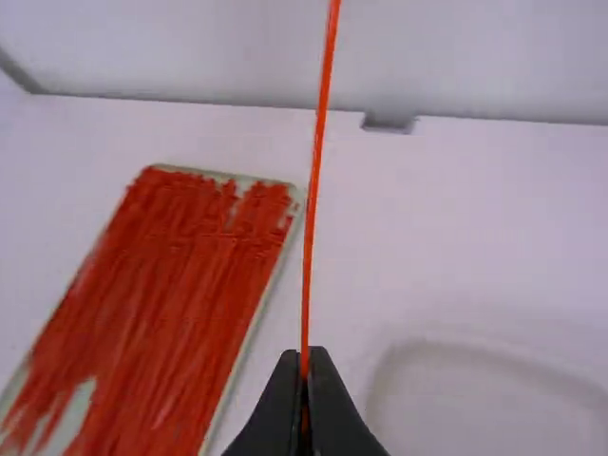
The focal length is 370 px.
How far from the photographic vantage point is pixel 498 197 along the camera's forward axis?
379 mm

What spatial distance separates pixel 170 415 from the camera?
13.90 inches

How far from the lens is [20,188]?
1.982 feet

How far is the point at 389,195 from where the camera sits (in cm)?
41.5

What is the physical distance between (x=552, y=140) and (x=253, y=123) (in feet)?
1.21

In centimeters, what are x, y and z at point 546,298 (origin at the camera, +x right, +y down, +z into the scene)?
(21.1, 5.8, 32.2)

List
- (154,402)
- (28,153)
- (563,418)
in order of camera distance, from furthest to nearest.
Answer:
(28,153) → (154,402) → (563,418)

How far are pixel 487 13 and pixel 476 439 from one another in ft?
1.23

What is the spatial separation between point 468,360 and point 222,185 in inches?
13.40

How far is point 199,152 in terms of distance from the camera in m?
0.53

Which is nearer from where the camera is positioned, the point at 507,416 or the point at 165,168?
the point at 507,416

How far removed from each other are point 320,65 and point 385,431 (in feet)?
1.35

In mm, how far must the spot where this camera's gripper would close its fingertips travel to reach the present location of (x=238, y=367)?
289

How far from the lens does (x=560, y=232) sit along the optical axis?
34.6 centimetres

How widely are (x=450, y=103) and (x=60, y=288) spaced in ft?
1.78

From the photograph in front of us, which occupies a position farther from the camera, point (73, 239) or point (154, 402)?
point (73, 239)

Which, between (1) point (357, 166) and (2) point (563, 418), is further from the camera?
(1) point (357, 166)

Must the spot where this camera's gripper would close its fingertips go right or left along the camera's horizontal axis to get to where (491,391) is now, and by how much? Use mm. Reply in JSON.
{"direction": "right", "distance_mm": 150}

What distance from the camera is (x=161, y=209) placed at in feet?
1.58

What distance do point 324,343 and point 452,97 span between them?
1.050ft

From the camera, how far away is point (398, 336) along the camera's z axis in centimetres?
34.0

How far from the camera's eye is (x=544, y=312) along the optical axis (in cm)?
31.7

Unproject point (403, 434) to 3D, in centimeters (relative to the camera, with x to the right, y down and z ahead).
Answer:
(8.0, 16.4, 30.0)

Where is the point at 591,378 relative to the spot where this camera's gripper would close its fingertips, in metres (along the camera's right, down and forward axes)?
(0.198, 0.067, 0.162)

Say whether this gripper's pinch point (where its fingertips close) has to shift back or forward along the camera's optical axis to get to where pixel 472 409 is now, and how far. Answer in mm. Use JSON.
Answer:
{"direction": "forward", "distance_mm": 201}

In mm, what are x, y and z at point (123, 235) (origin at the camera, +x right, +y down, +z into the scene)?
(-235, 4, 478)

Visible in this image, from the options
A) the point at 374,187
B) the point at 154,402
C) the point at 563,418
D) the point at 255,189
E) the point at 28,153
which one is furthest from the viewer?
the point at 28,153
